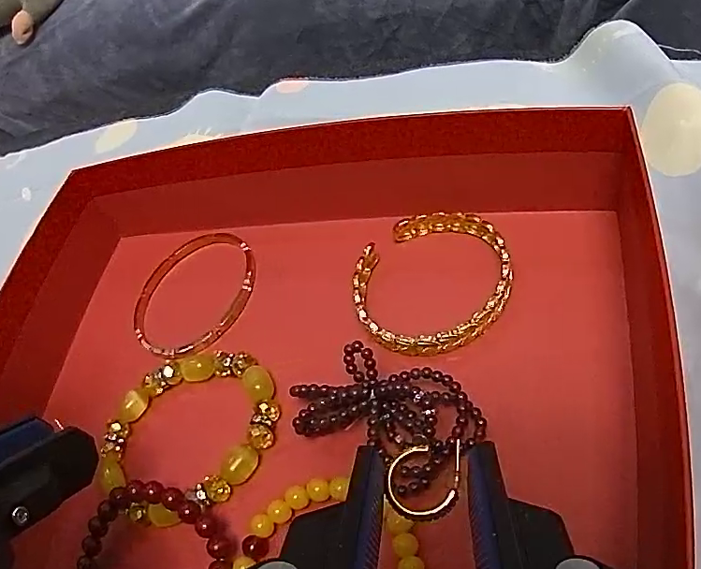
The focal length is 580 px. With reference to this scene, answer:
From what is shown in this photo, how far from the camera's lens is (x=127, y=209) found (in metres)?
0.26

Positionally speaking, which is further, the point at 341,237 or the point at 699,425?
the point at 341,237

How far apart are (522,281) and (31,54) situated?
3.150 feet

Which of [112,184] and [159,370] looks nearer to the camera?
[159,370]

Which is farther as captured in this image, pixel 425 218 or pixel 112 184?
pixel 112 184

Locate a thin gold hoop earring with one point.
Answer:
(421,485)

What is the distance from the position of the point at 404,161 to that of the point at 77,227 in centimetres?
15.6

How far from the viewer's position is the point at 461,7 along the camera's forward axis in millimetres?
641

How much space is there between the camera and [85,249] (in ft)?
0.85

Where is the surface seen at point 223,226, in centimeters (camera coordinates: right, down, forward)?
(-5.8, -2.7, 25.8)

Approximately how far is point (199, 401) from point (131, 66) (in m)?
0.74

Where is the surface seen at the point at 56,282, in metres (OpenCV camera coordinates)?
(-0.134, -0.003, 0.241)

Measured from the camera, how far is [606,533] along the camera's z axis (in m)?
0.14

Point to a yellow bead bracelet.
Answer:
(405, 564)

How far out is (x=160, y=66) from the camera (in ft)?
2.57

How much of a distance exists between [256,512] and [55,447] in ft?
0.22

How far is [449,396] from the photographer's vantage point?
0.17 metres

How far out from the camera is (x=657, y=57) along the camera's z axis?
0.22 m

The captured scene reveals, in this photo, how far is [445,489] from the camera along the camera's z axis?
162 mm
